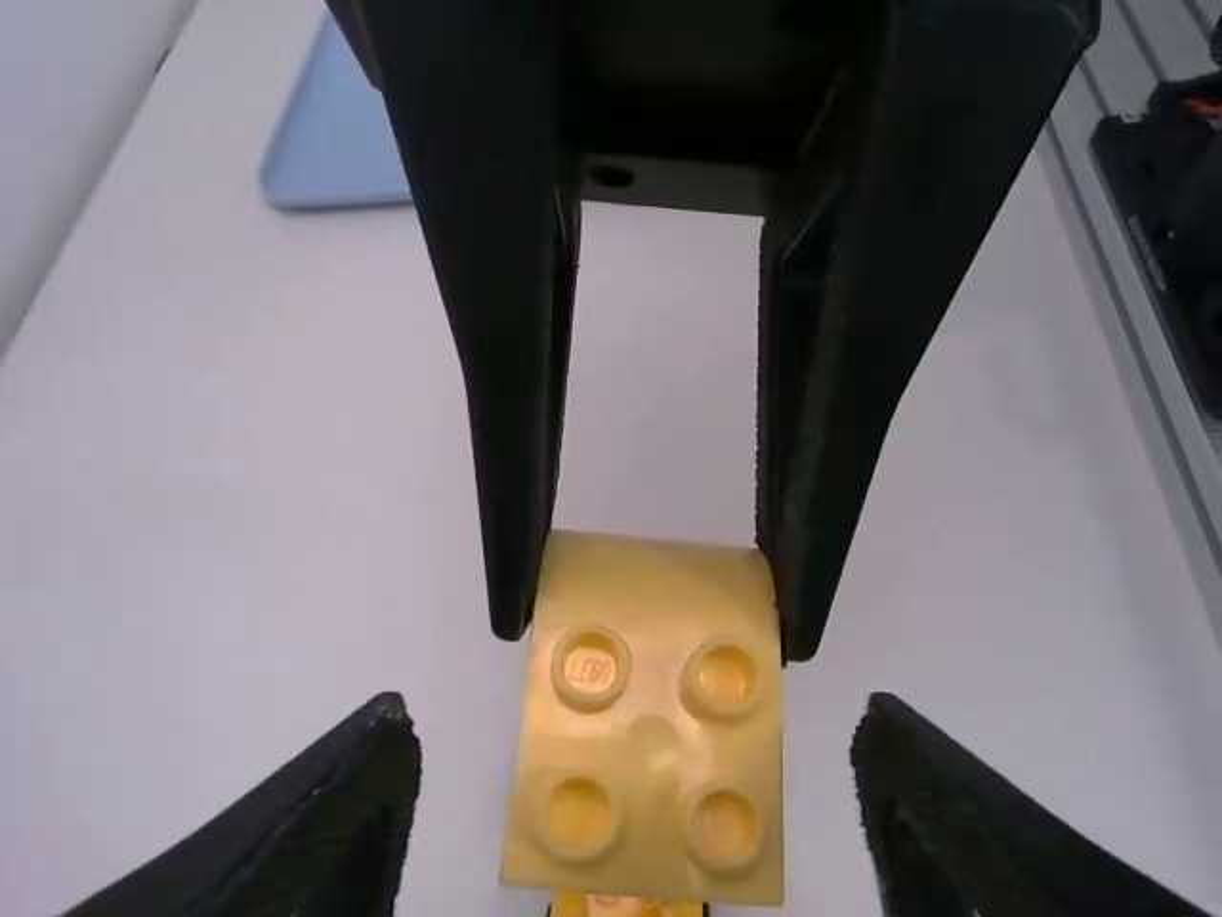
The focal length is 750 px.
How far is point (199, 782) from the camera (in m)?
0.330
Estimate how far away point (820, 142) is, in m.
0.109
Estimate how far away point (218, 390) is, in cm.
44.2
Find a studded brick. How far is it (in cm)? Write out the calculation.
Location: (653, 738)
Endpoints: (523, 708), (782, 732)
Size in pixels = √((782 - 523)² + (732 - 708)²) = 260 px
Physical size ≈ 3.0 cm
Distance = focal length × physical size / size in pixels = 750 × 3.0 / 260 = 8.7 cm
